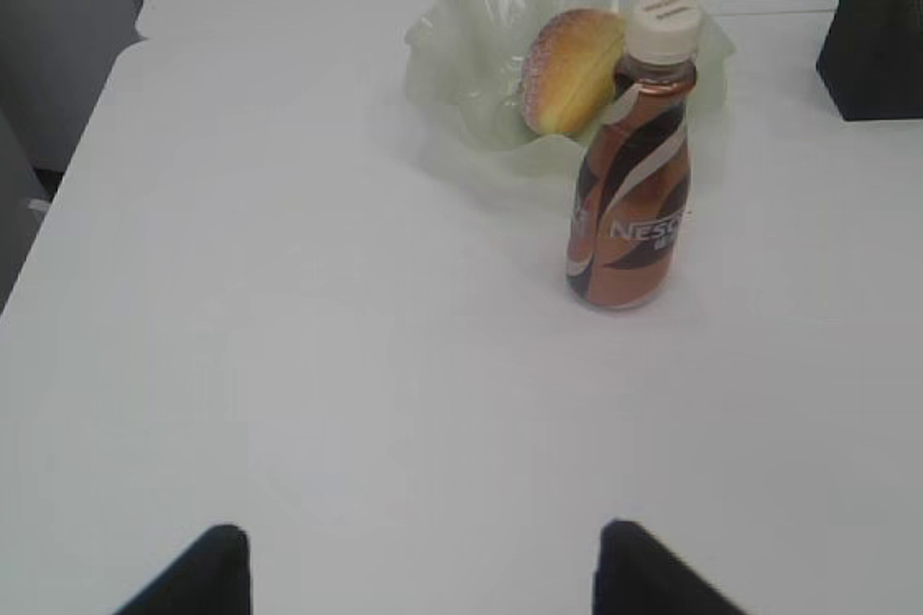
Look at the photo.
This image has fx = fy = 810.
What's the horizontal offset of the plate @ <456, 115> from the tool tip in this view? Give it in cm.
right 2.6
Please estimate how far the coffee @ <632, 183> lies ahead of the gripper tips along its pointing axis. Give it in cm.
30.6
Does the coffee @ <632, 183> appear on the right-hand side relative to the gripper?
yes
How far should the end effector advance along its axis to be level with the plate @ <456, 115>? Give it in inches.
17.6
